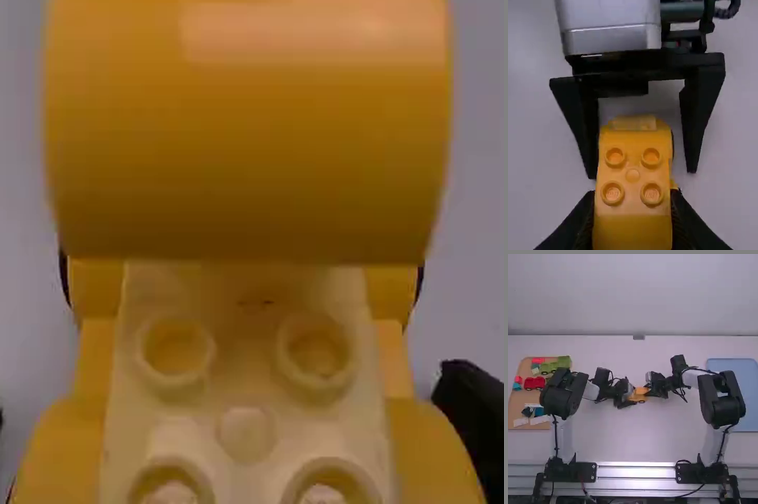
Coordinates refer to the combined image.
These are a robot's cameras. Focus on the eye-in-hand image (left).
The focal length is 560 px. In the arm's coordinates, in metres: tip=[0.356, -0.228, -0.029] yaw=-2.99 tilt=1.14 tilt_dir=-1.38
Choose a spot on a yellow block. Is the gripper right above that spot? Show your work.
Yellow block: pixel (246, 142)
Going straight down, the gripper lands at: (216, 395)
Offset right in the image ≈ 0.007 m
Offset up in the image ≈ 0.000 m
Image right, in the arm's axes = (cos(yaw), sin(yaw)) = (cos(-2.99), sin(-2.99)) = (-0.989, -0.151)
Image up, in the arm's axes = (-sin(yaw), cos(yaw)) = (0.151, -0.989)
Move = offset right × image right + offset up × image up = 0.007 × (-0.989, -0.151) + 0.000 × (0.151, -0.989) = (-0.007, -0.001) m
New position = tip + move = (0.356, -0.228) + (-0.007, -0.001) = (0.349, -0.229) m
Length of the move = √((-0.007)² + (-0.001)²) = 0.007 m
Lined up (within 0.02 m)? 0.007 < 0.02, so yes
